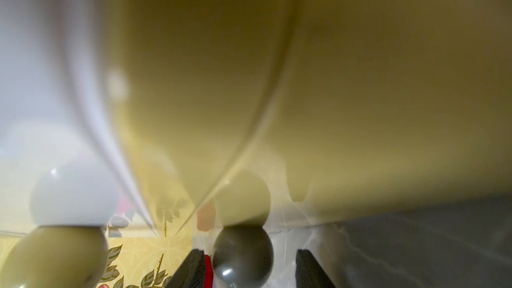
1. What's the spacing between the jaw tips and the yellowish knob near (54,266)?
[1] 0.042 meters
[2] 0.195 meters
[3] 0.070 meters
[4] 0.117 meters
[3]
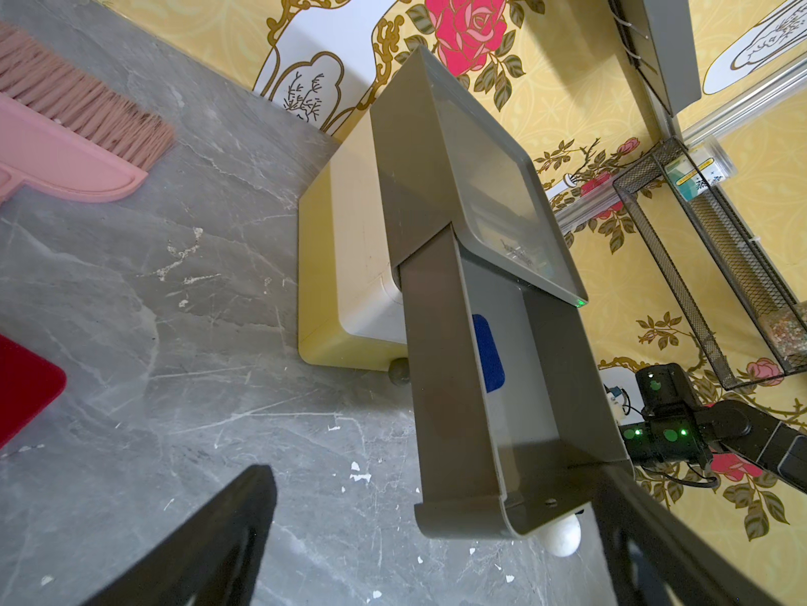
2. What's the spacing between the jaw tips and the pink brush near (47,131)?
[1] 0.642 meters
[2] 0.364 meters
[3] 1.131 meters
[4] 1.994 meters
[2]
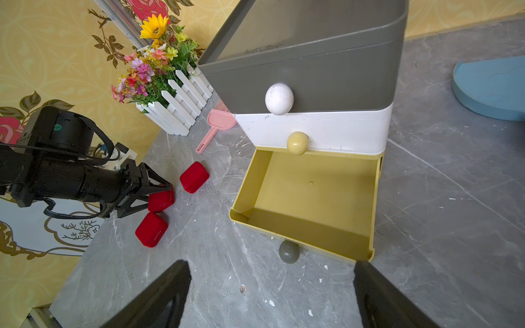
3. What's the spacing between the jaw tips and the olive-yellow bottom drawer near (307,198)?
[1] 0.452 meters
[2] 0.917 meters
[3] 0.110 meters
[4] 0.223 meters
[4]
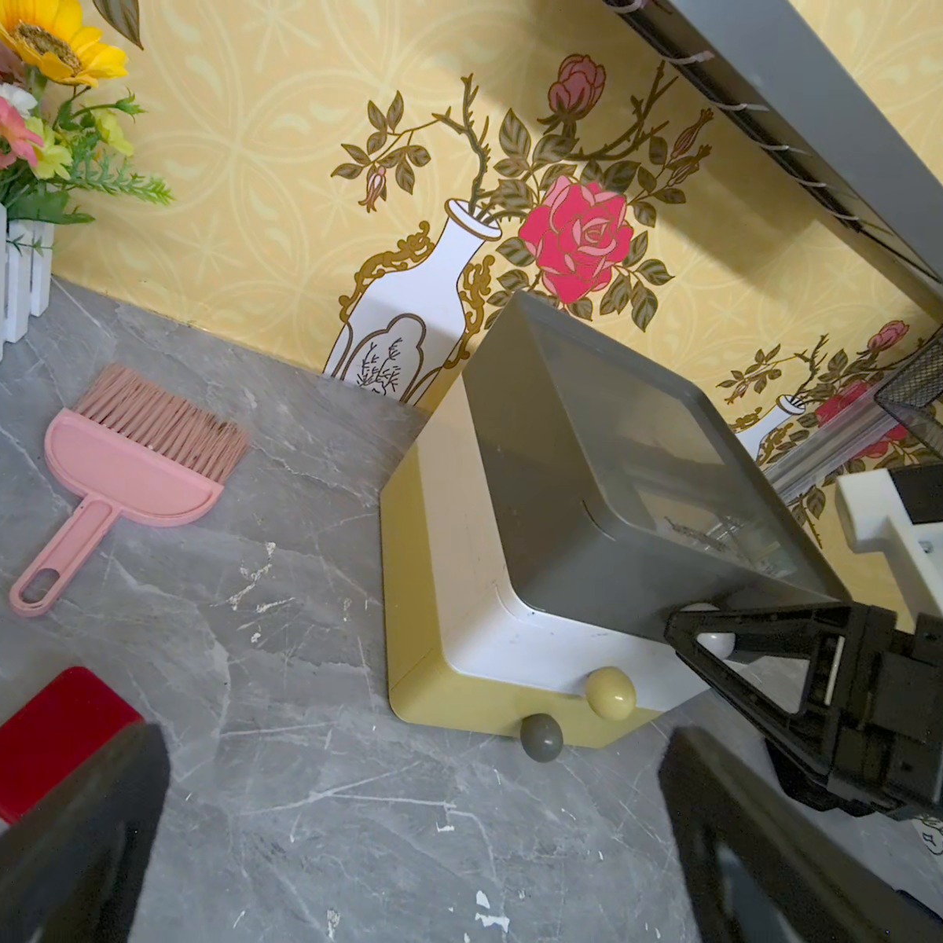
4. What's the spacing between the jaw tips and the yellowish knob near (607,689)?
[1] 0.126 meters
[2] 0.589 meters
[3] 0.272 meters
[3]
